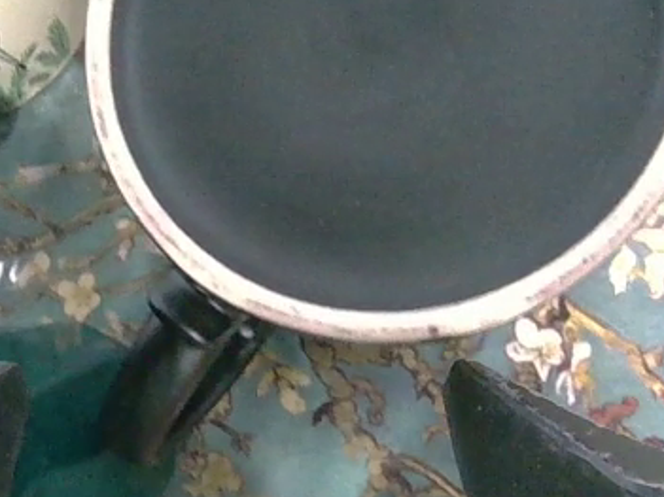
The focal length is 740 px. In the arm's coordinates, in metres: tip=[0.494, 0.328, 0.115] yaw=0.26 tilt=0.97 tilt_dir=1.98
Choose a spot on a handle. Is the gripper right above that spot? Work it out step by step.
Handle: at (195, 346)
Spot straight below the gripper: (293, 365)
Gap right in the picture ≈ -0.006 m
Gap up in the picture ≈ 0.007 m
Picture right, in the arm's axes = (cos(yaw), sin(yaw)) = (cos(0.26), sin(0.26)) = (0.966, 0.257)
Picture up, in the arm's axes = (-sin(yaw), cos(yaw)) = (-0.257, 0.966)
Move = gap right * picture right + gap up * picture up = -0.006 * (0.966, 0.257) + 0.007 * (-0.257, 0.966) = (-0.008, 0.005) m
Target = tip + move = (0.494, 0.328) + (-0.008, 0.005) = (0.486, 0.333) m
Distance to move = sqrt((-0.008)^2 + 0.005^2) = 0.009 m
Lined up (within 0.02 m)? 0.009 < 0.02, so yes
